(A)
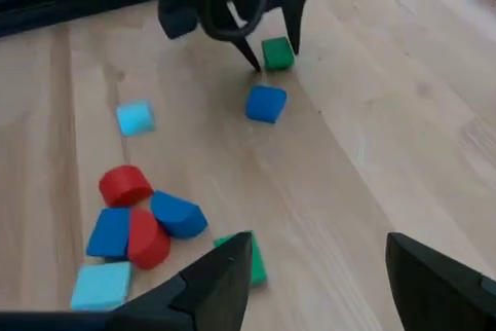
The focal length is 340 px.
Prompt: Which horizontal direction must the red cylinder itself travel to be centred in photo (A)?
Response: right

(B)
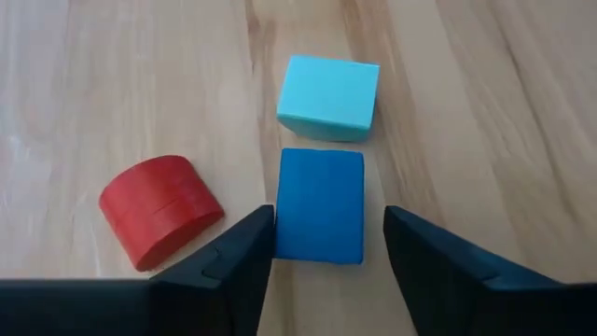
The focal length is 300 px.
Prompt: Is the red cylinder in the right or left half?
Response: left

